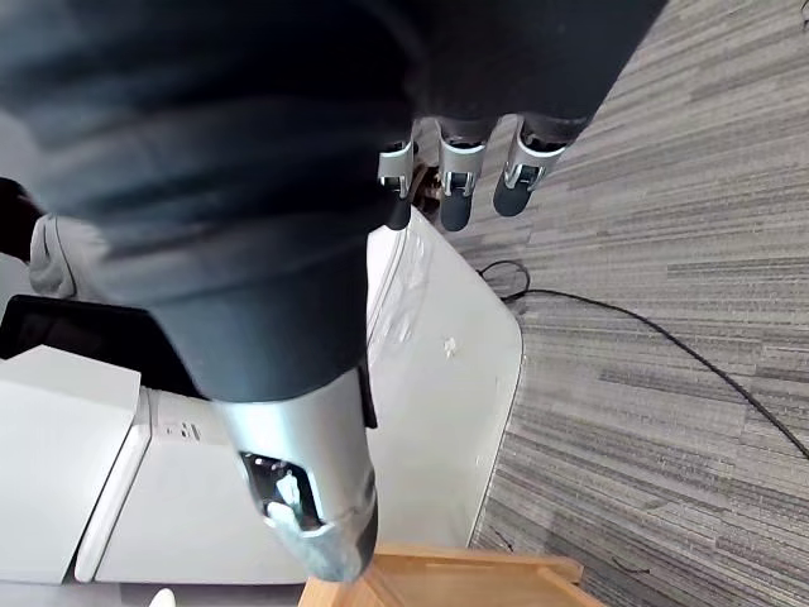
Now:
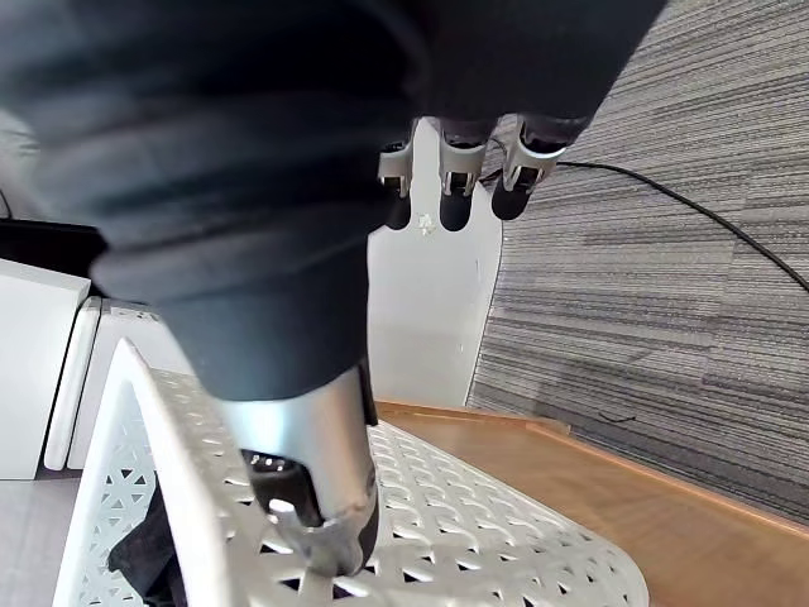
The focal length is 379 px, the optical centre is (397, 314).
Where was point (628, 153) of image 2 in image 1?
[644, 301]
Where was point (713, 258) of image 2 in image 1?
[726, 419]
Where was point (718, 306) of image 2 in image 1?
[731, 468]
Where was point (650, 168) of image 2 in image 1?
[664, 319]
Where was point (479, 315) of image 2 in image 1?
[496, 430]
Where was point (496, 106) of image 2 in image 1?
on the gripper
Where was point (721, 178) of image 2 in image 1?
[732, 342]
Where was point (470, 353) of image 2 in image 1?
[485, 468]
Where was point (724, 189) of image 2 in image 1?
[736, 353]
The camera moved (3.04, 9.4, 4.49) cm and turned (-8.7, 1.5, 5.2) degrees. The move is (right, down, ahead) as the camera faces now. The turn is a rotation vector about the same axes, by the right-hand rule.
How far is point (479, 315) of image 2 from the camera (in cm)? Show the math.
In image 1: (496, 430)
Lens distortion: small
Without the rotation = (496, 430) rotated by (8.7, -1.5, -5.2) degrees = (490, 360)
Shift in y = 360 − 315 = 45 px
Pixels from centre = 360 − 314 = 46 px
Depth = (focal length × move down − pixels from centre × move ahead) ÷ shift = (379 × 9.4 − 46 × 4.49) ÷ 45 = (3562.6 − 206.54) ÷ 45 = 3356.06 ÷ 45 = 74.6 cm
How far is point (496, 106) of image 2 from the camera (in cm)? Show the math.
In image 1: it moves with the camera, so can't triangulate
Depth by eye ≈ 6.3 cm
